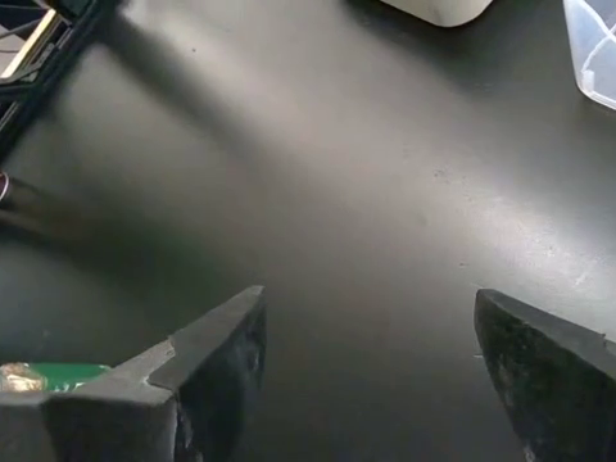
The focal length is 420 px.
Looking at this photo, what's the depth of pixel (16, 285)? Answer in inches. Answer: 19.4 in
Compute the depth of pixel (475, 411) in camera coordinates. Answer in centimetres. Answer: 21.4 cm
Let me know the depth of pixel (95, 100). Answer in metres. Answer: 0.533 m
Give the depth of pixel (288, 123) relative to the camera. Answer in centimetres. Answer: 35.0 cm
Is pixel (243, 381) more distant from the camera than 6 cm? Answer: yes
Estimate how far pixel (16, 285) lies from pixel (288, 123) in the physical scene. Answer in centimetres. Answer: 38.0 cm
